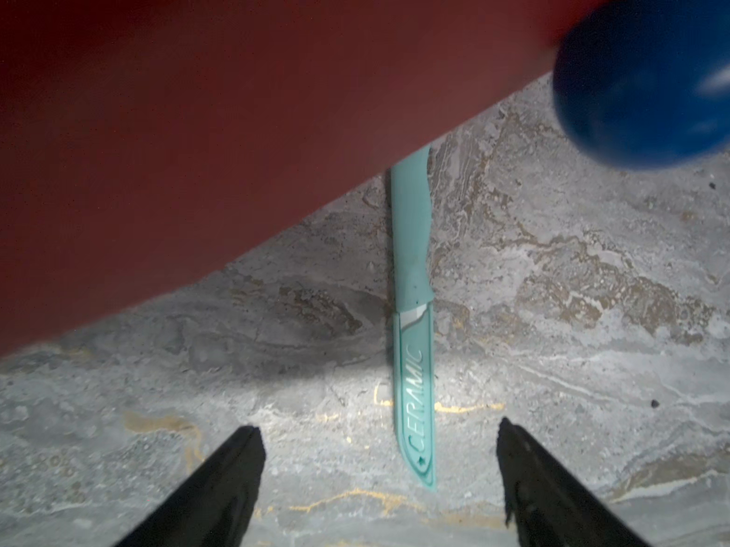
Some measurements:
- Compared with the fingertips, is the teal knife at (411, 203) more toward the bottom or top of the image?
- The teal knife at (411, 203) is closer to the top edge than the fingertips.
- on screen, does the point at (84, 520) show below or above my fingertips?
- In the 2D image, the point at (84, 520) is below the fingertips.
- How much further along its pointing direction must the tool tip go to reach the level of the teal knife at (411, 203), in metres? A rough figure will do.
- The teal knife at (411, 203) is 0.08 m ahead.
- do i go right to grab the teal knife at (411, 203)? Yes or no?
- yes
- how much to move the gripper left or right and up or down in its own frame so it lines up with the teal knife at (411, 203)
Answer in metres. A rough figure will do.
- Go 0.01 m right and 0.05 m up.
